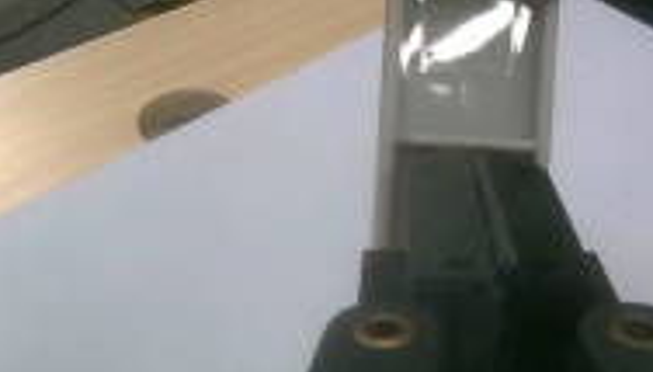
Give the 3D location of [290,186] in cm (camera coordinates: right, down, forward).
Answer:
(-1.4, 0.0, 31.7)

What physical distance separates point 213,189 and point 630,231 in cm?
17.7

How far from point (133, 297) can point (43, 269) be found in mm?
34

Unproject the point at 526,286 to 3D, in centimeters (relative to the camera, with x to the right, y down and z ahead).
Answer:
(2.2, 1.1, 8.0)

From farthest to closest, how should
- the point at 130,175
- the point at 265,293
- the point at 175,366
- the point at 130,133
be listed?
the point at 130,133 → the point at 130,175 → the point at 265,293 → the point at 175,366

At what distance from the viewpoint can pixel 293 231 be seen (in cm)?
29.9

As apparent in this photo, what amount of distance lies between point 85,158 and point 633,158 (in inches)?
10.06

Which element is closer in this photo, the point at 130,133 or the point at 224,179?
the point at 224,179

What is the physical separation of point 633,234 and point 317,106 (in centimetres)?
15.3

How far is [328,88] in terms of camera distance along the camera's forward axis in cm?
36.7

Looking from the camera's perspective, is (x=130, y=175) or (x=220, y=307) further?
(x=130, y=175)

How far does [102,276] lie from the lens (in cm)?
27.6

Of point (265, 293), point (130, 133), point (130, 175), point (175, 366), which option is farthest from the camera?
point (130, 133)

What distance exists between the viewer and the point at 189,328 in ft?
0.864

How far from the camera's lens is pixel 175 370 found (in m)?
0.251

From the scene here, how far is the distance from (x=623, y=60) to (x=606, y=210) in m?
0.129

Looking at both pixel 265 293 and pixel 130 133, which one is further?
pixel 130 133

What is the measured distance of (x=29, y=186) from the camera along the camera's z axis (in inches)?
13.20

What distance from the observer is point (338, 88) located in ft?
1.206

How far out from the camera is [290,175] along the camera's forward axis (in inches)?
12.64

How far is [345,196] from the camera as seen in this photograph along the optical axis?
1.033 ft

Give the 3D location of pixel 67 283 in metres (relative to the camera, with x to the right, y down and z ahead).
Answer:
(-0.089, 0.034, 0.273)

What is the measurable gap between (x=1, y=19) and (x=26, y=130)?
1325 millimetres
